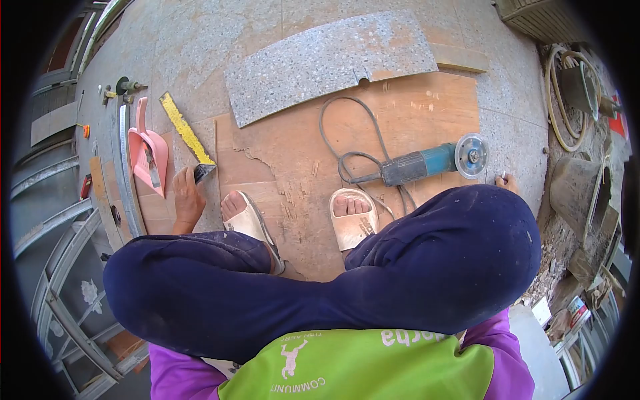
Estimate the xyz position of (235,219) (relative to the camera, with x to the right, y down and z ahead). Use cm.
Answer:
(-24.5, 3.3, 52.1)

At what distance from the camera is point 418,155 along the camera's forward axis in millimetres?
406

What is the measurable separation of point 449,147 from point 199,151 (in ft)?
2.037

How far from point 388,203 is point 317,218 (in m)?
0.191

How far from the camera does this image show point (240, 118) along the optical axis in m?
0.445

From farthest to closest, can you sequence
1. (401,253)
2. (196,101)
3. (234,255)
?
(196,101) > (234,255) > (401,253)

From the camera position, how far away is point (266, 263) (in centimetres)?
50.6

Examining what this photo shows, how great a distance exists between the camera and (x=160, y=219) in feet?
1.939

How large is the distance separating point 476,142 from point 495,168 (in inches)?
7.33

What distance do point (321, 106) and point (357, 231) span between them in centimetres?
30.5

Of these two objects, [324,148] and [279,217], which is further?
[279,217]

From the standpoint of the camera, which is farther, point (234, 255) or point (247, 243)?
point (247, 243)

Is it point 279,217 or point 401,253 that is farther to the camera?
point 279,217

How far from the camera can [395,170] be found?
415 mm

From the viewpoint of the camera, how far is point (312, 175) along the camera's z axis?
1.633 ft

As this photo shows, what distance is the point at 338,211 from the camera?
496 millimetres

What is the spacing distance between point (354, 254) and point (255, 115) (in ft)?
1.317

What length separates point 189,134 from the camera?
44.2 centimetres

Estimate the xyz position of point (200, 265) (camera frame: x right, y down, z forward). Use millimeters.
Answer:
(-172, 79, 236)

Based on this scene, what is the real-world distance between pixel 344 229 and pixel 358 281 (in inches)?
7.58

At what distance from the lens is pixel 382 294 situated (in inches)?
9.05

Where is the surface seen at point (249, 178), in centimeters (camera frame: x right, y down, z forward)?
(-20.5, -7.9, 52.3)

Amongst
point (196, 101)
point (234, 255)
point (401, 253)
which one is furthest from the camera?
point (196, 101)
